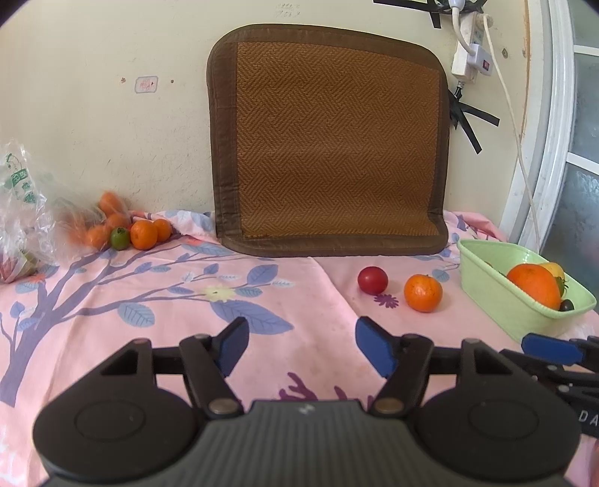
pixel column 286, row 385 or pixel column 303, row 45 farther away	pixel column 303, row 45
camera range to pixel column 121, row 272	9.6 inches
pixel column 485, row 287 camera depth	9.8 inches
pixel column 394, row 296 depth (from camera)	10.7 inches
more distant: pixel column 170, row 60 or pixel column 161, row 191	pixel column 161, row 191
